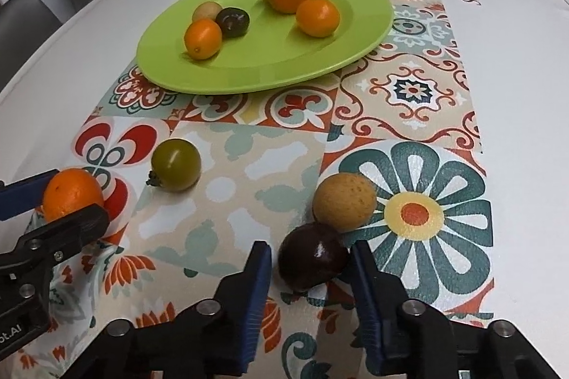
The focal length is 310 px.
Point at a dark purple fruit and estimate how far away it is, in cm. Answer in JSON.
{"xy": [312, 256], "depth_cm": 11.3}
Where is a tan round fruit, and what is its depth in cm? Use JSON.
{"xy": [345, 201], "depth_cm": 12.5}
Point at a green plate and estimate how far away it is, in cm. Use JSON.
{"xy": [331, 43], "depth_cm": 21.5}
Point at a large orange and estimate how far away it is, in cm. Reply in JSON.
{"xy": [72, 194], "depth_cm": 12.5}
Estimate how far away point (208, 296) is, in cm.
12.5
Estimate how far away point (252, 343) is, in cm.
7.4
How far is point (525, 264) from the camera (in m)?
0.120
